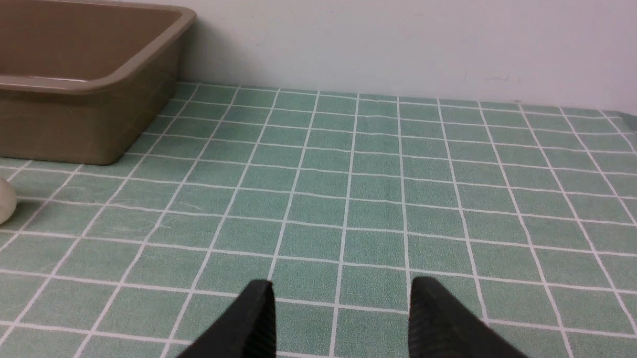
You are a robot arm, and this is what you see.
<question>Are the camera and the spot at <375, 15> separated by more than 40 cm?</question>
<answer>yes</answer>
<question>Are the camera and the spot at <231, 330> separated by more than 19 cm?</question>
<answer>no</answer>
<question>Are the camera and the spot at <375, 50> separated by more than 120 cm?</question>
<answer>no</answer>
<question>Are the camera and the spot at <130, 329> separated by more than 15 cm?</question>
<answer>yes</answer>
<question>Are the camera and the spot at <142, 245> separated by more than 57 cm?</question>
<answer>no</answer>
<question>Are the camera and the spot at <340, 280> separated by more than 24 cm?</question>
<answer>yes</answer>
